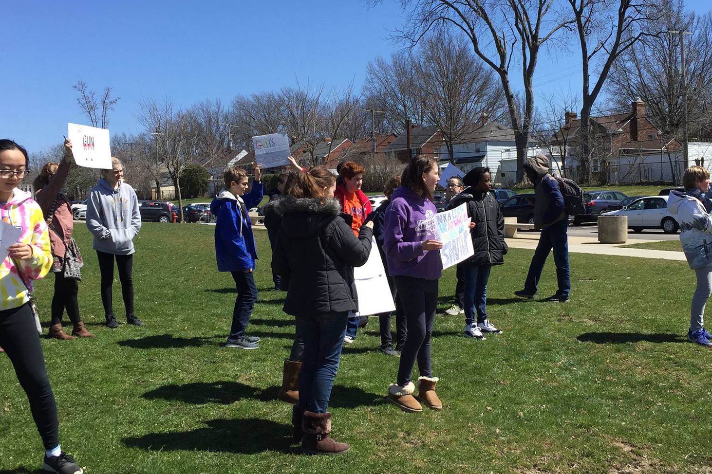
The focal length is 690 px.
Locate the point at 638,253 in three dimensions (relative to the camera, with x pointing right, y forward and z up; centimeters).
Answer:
(669, 1617, -39)

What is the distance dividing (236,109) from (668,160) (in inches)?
1631

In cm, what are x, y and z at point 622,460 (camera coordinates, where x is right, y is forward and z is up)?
(161, 415, -135)

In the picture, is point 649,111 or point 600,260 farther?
point 649,111

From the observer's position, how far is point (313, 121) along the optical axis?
38.3 m

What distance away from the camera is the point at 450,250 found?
563 centimetres

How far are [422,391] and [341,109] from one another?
1600 inches

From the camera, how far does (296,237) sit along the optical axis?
4158 millimetres

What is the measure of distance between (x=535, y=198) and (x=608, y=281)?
112 inches

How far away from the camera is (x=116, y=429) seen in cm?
458

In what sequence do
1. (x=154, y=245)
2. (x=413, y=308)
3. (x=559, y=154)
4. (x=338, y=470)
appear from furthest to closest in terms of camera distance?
(x=559, y=154) > (x=154, y=245) > (x=413, y=308) > (x=338, y=470)

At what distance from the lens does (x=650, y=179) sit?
52058 millimetres

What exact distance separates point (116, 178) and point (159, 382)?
2.63 meters

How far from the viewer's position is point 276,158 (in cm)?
825

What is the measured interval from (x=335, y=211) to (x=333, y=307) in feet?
1.85

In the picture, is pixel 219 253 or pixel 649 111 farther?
pixel 649 111

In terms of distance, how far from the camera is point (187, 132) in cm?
4960

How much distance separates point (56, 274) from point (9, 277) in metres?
3.75

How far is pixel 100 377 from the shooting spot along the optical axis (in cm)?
578

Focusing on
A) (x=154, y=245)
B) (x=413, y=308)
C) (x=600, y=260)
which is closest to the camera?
(x=413, y=308)

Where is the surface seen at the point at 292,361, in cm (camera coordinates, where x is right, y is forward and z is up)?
(-46, 518, -92)

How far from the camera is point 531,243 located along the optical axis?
21032mm

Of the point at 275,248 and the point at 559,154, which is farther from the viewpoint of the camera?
the point at 559,154
